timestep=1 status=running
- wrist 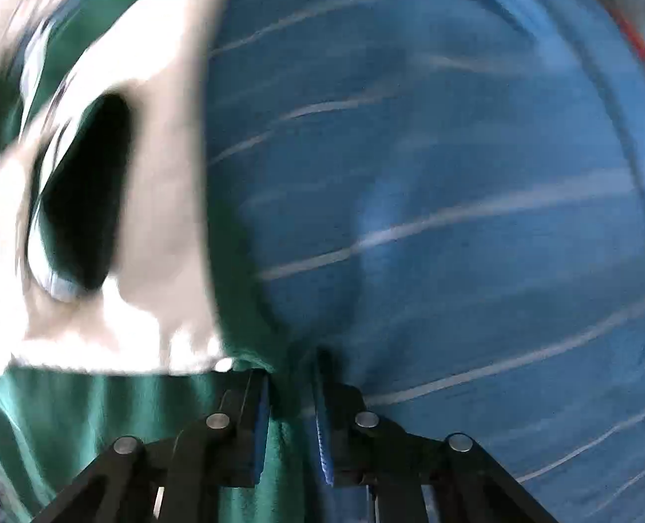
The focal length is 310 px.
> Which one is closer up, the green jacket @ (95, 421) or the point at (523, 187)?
the point at (523, 187)
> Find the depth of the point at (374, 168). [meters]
0.106 metres
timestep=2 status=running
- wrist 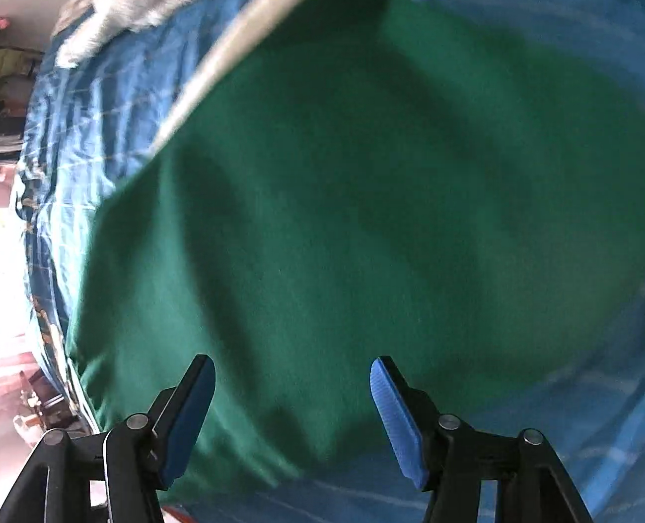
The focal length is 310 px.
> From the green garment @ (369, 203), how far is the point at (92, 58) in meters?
0.580 metres
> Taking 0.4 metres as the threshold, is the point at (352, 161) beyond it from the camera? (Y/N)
N
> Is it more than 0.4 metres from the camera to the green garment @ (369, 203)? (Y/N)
N
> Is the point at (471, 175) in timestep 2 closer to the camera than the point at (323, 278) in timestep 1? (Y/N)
N
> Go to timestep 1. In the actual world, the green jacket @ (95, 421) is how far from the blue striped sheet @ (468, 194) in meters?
0.210 metres
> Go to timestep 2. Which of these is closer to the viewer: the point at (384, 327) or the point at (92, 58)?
the point at (384, 327)
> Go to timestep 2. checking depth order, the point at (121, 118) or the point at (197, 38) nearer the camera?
the point at (197, 38)
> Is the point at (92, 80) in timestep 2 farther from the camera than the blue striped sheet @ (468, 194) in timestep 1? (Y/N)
Y
